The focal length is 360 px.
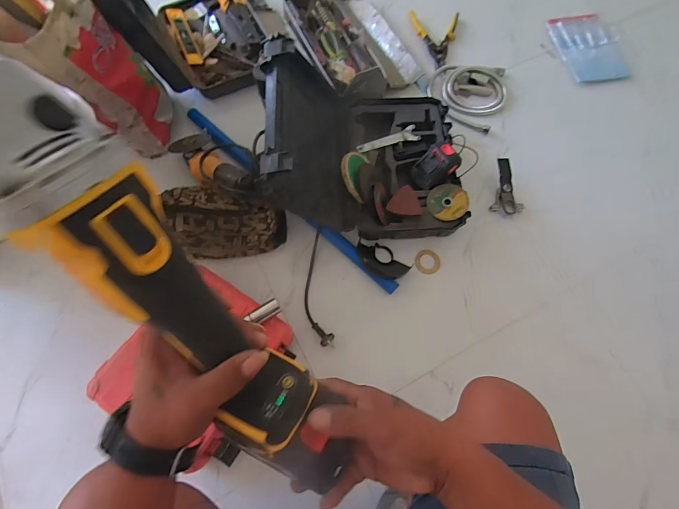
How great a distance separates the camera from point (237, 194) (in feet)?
2.466

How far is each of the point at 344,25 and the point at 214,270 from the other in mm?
763

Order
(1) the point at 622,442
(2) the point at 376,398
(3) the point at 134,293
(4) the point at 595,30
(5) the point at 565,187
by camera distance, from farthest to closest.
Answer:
1. (4) the point at 595,30
2. (5) the point at 565,187
3. (1) the point at 622,442
4. (2) the point at 376,398
5. (3) the point at 134,293

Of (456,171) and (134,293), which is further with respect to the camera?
(456,171)

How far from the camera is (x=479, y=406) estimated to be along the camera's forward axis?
47.3 cm

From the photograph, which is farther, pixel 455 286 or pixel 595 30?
pixel 595 30

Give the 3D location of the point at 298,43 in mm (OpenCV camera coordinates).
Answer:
(-114, -580, 991)

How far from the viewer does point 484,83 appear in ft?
3.338

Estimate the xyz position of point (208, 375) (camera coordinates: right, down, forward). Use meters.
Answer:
(-0.093, 0.086, 0.257)

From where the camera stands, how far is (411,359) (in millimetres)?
772

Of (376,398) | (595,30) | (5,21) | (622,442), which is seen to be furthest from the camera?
(595,30)

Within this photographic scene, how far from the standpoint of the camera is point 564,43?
109.3 centimetres

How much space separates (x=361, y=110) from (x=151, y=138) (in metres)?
0.517

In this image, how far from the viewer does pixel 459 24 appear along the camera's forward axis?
110.7 centimetres

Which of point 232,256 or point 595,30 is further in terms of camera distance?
point 595,30

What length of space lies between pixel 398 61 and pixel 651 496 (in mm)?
1185

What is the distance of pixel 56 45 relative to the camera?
59.4 cm

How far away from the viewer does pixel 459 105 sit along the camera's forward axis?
102.2cm

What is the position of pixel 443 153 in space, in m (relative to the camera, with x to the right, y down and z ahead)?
(0.237, -0.232, 0.824)

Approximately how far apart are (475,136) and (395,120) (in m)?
0.221

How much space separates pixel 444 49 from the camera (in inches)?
41.56

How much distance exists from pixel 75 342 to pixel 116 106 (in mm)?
511

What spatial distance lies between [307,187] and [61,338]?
0.610 meters
